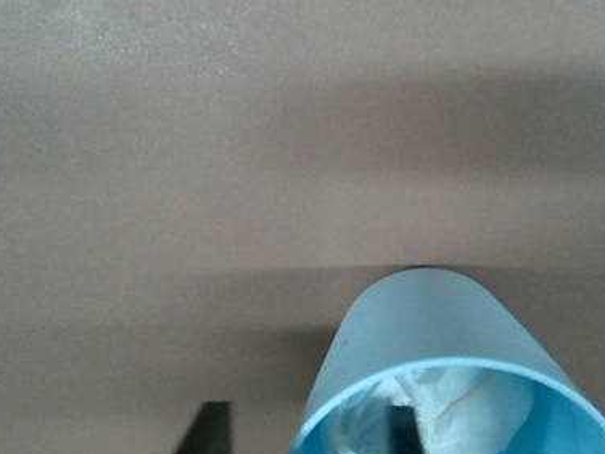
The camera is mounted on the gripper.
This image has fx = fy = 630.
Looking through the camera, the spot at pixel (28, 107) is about 0.198 m away.
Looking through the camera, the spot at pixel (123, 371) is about 0.221 m away.
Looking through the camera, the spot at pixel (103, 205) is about 0.205 m away.
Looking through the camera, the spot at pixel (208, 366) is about 0.218 m away.
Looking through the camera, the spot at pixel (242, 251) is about 0.205 m away.
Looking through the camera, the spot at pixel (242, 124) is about 0.194 m away.
